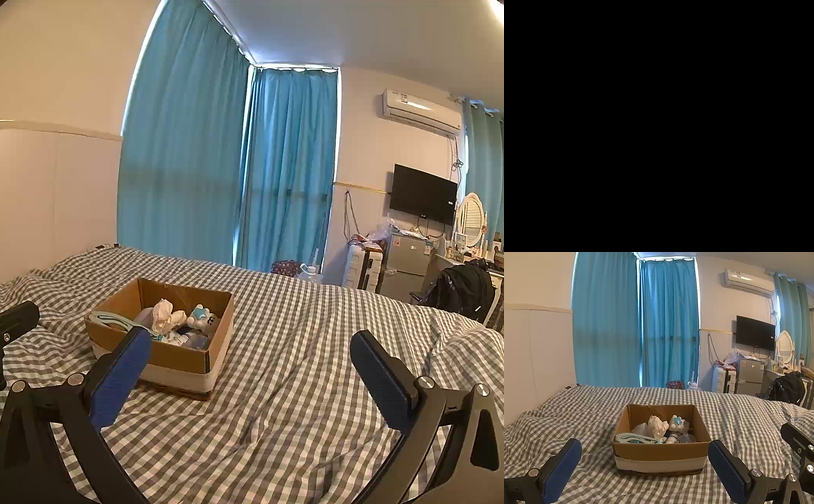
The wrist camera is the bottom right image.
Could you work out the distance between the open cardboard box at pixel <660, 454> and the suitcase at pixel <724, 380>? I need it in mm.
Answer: Estimated: 1794 millimetres.
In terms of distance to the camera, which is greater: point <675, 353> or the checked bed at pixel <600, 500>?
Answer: My answer is point <675, 353>.
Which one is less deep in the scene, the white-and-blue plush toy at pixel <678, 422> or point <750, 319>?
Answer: The white-and-blue plush toy at pixel <678, 422> is closer to the camera.
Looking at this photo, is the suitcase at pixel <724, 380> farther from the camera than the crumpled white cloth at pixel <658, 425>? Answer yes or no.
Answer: Yes
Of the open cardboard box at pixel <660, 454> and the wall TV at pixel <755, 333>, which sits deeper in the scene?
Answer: The wall TV is further away.
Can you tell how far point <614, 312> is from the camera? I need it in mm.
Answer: It's 1485 millimetres away.
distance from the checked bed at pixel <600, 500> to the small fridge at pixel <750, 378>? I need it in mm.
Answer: It comes to 2130 millimetres.
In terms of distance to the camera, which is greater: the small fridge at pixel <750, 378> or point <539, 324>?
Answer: The small fridge at pixel <750, 378> is the farther one.
